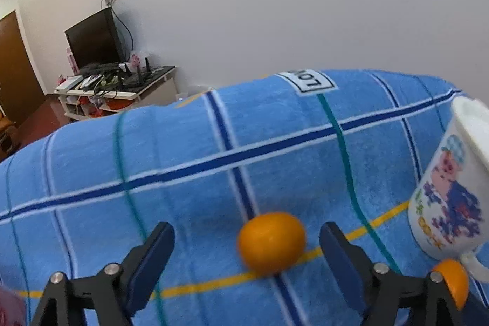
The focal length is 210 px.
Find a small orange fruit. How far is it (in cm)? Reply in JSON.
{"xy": [270, 242], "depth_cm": 10.9}
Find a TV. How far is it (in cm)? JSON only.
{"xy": [94, 40], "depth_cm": 110.6}
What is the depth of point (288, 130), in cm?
14.2
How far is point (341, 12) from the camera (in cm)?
67.9
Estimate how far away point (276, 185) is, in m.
0.140
